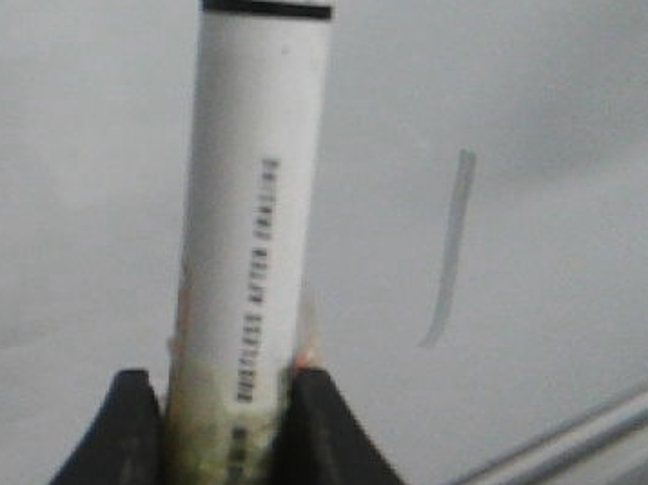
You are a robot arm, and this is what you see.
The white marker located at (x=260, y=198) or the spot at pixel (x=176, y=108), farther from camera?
spot at pixel (x=176, y=108)

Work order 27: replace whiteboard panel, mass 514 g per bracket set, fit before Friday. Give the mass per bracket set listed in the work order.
514 g

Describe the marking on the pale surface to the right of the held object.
It is a single short grey stroke, running at a slight slant.

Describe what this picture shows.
A gripper with dark fingers holds a white marker with black printed text in front of a pale grey surface that has a short grey line on it.

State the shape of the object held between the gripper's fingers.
It is a long, straight cylinder.

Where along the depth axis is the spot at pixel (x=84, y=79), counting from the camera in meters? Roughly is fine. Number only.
0.17

